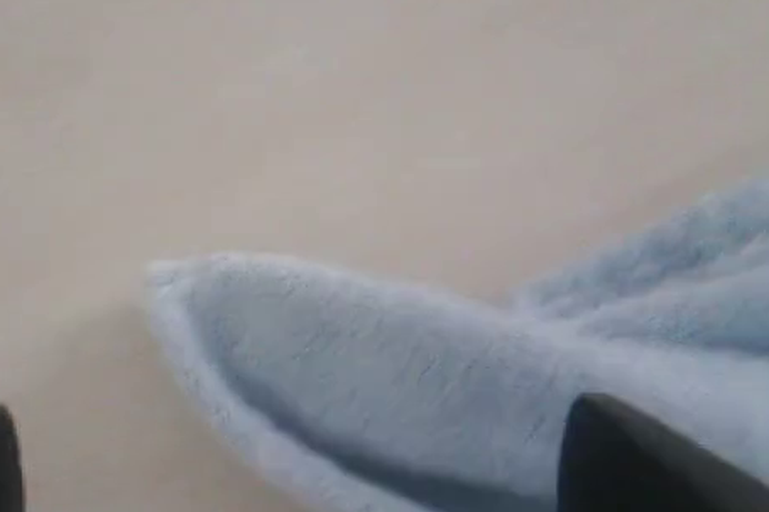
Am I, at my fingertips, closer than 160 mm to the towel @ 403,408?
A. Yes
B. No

A

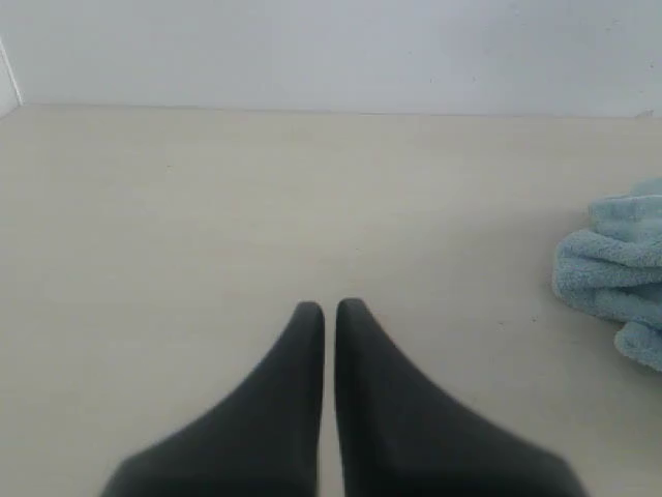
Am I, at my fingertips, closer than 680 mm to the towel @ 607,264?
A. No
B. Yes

B

